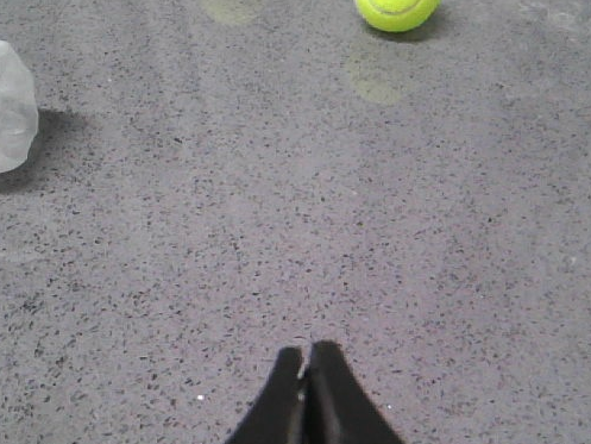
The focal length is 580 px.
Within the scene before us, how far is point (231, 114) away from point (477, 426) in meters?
0.238

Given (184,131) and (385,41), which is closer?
(184,131)

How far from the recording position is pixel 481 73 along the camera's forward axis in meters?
0.431

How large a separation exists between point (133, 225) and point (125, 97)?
11.6 centimetres

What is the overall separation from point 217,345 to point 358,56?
0.260m

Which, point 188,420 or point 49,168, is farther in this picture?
point 49,168

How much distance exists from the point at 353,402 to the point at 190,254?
222mm

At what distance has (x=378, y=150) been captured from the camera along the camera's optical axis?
36.5cm

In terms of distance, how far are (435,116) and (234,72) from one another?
14.3 centimetres

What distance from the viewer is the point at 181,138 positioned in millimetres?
364

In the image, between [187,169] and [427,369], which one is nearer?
[427,369]

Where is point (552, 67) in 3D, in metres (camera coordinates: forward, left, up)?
(0.441, -0.193, 0.116)

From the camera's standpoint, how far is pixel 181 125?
373 mm

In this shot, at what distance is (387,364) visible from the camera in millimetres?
264

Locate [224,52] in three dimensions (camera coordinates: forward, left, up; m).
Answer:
(0.432, 0.052, 0.123)

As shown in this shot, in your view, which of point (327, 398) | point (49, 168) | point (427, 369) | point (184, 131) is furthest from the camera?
point (184, 131)

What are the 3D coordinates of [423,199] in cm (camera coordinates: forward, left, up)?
(33.7, -7.4, 1.3)

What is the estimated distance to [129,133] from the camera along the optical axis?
36.4 cm

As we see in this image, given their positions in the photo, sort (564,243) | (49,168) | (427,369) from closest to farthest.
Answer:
(427,369)
(564,243)
(49,168)

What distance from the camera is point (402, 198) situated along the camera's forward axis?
1.105ft

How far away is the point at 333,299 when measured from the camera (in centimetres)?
28.7

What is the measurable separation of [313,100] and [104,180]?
147mm

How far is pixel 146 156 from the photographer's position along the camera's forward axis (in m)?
0.351
